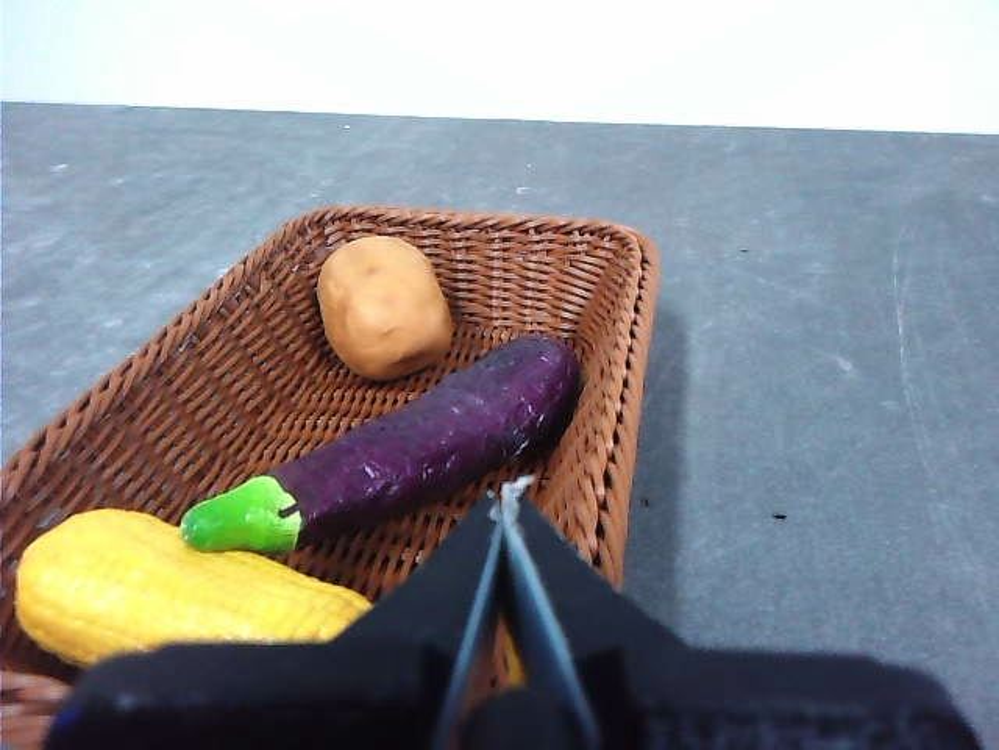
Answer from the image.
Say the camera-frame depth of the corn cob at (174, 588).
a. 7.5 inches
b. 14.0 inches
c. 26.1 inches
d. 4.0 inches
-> a
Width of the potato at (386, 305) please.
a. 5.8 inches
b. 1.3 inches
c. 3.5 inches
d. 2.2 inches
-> d
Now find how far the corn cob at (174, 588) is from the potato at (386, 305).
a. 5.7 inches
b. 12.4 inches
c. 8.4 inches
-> a
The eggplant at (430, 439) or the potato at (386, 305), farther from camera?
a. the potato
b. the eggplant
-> a
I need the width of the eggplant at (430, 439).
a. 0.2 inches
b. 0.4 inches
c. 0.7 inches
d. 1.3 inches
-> d
